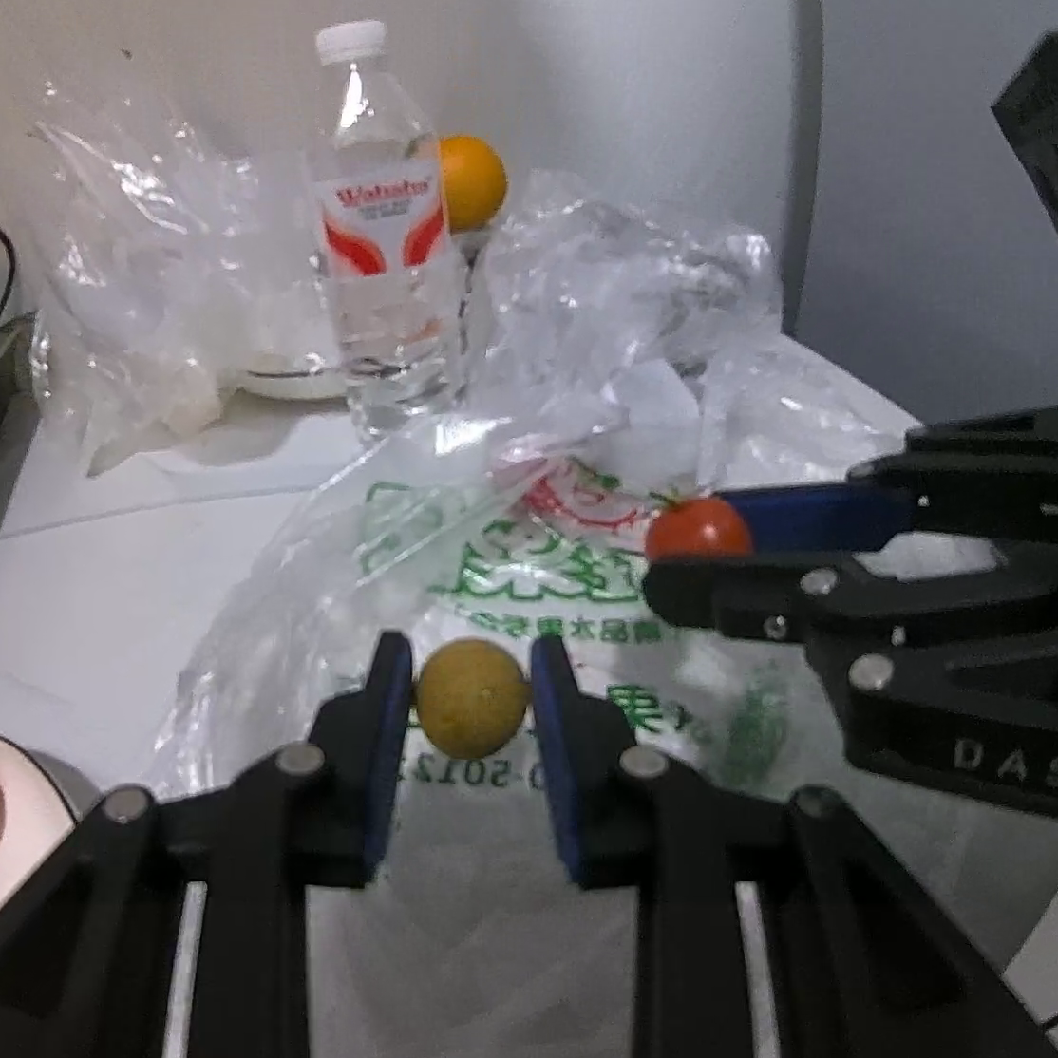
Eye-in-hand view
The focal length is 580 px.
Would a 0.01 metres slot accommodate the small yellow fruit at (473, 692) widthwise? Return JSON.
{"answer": false}

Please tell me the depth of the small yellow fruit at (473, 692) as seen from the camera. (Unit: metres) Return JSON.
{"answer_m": 0.112}

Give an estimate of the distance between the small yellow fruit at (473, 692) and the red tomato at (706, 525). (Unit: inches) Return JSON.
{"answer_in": 2.7}

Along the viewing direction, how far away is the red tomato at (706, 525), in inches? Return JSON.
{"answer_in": 5.3}

